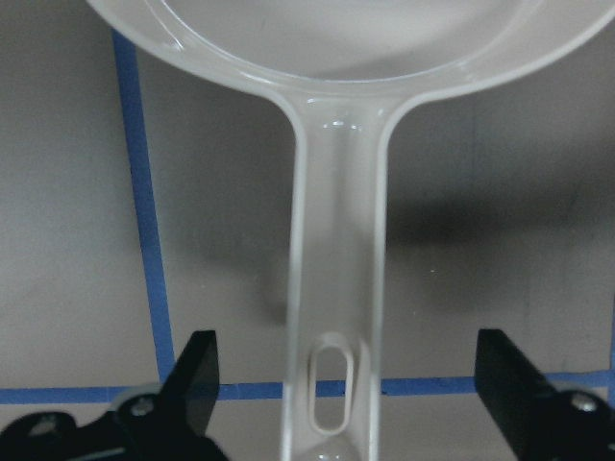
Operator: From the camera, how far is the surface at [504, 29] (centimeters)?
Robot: around 19.7 cm
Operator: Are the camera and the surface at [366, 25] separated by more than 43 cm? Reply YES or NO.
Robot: NO
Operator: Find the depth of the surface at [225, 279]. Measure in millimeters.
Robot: around 229 mm
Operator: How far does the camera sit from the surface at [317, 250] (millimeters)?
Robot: around 185 mm
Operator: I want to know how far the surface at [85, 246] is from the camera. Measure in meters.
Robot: around 0.228 m
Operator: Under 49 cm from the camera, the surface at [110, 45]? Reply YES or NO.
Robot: YES
